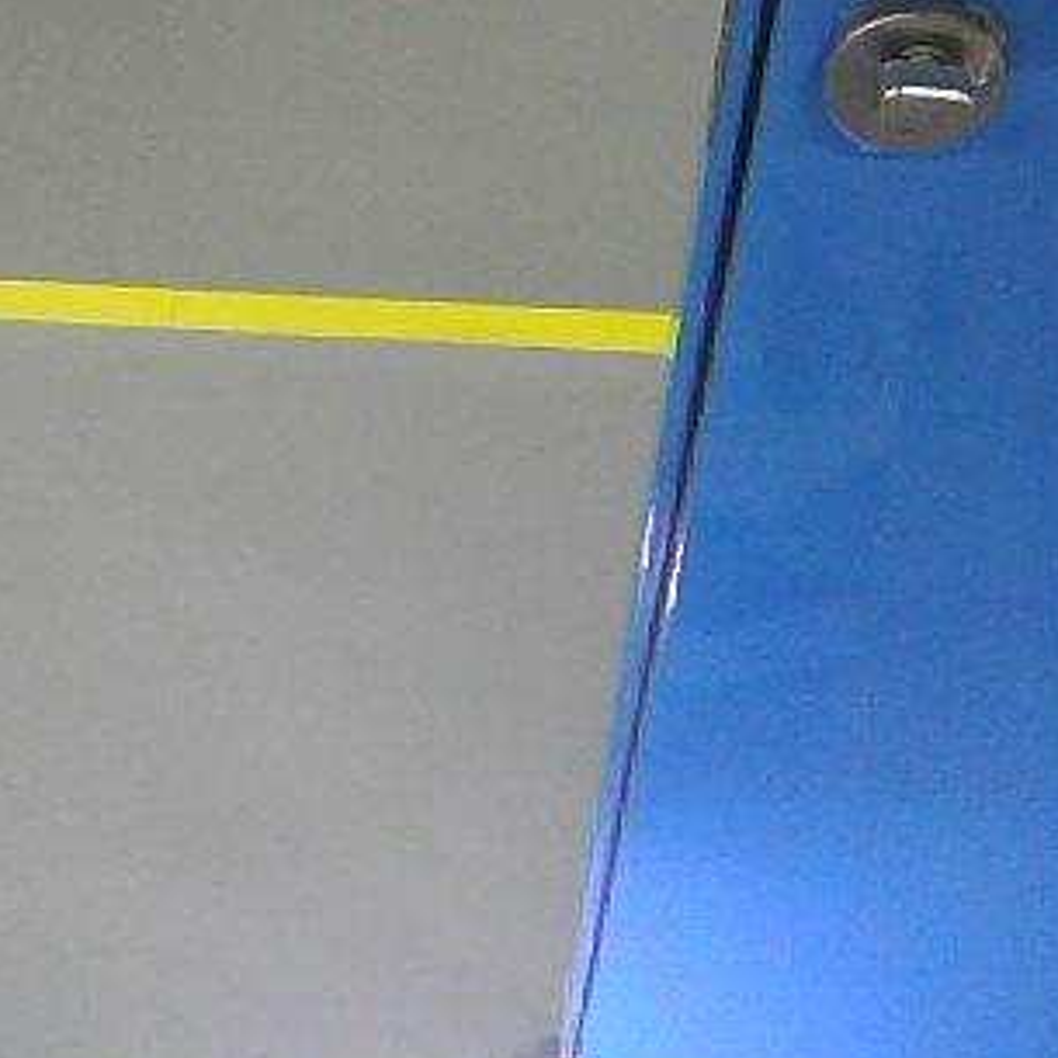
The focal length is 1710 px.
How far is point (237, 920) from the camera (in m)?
1.348
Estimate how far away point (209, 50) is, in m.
2.021
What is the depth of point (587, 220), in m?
1.824
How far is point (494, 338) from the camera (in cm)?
173.6
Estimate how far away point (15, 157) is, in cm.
189.0
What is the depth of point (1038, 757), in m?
0.822
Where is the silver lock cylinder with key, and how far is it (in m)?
(941, 64), 0.505 m
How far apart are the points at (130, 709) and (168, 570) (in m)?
0.145
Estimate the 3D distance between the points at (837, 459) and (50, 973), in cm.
90.0
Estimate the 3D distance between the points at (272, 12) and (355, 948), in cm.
118.9
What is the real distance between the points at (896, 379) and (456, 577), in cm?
94.1
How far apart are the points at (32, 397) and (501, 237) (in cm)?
51.8
